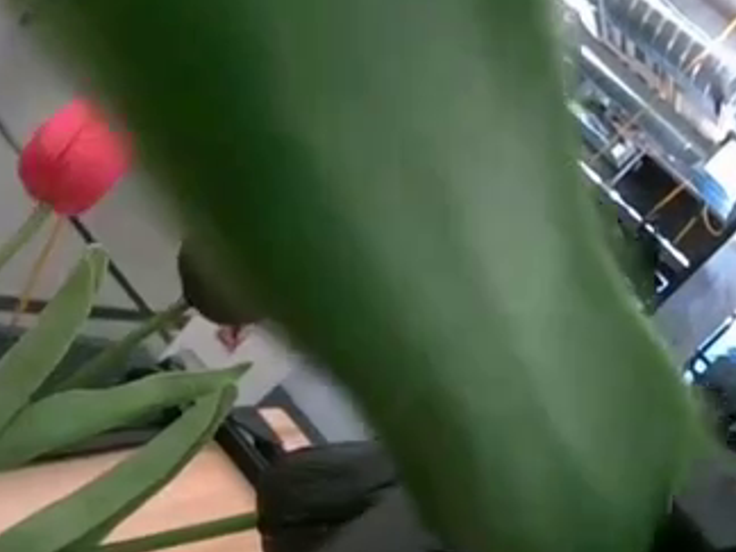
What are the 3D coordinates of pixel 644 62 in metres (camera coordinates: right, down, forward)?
(1.615, -1.253, 4.143)

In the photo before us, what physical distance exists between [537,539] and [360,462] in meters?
0.130

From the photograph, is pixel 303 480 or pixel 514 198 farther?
pixel 303 480

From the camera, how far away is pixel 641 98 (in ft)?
13.611

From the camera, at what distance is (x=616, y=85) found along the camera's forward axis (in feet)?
13.873

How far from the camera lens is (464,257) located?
5.9 centimetres

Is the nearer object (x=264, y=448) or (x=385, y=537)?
(x=385, y=537)

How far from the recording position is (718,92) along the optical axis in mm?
3728

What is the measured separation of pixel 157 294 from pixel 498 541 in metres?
3.280

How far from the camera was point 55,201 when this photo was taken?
11.14 inches

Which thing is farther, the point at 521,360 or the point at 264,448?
the point at 264,448

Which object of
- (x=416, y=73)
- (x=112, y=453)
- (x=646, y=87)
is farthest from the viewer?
(x=646, y=87)

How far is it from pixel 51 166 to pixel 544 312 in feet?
0.831

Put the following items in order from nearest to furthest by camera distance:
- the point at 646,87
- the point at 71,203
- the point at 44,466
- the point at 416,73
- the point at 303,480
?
the point at 416,73
the point at 303,480
the point at 71,203
the point at 44,466
the point at 646,87

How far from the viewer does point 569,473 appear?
0.212 feet

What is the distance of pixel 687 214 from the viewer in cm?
388.4

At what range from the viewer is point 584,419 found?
0.212 ft

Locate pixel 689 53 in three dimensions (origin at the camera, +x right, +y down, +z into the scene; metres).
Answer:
(1.714, -1.193, 3.742)

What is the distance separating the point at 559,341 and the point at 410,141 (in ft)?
0.073

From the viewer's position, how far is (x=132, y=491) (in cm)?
21.2

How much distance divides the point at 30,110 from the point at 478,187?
4.024 meters

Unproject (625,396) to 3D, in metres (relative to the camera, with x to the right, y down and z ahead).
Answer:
(0.024, 0.011, 0.067)

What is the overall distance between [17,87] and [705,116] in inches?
138.60
